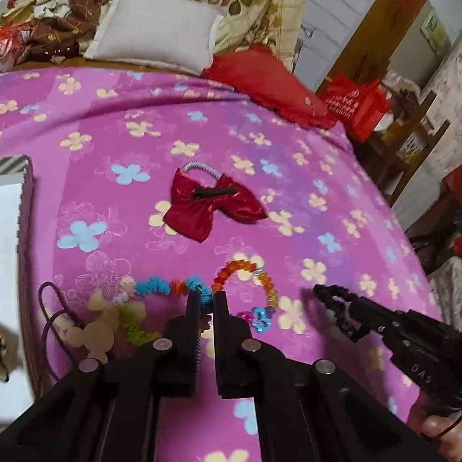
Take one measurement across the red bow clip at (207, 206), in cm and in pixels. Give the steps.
Actual size ≈ 9.5 cm
Endpoints: (171, 197), (257, 220)
Size in pixels = sqrt((257 - 171)^2 + (220 - 197)^2) = 89 px
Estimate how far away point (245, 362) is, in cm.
7.3
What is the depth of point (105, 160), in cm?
24.6
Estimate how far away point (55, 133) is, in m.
0.239
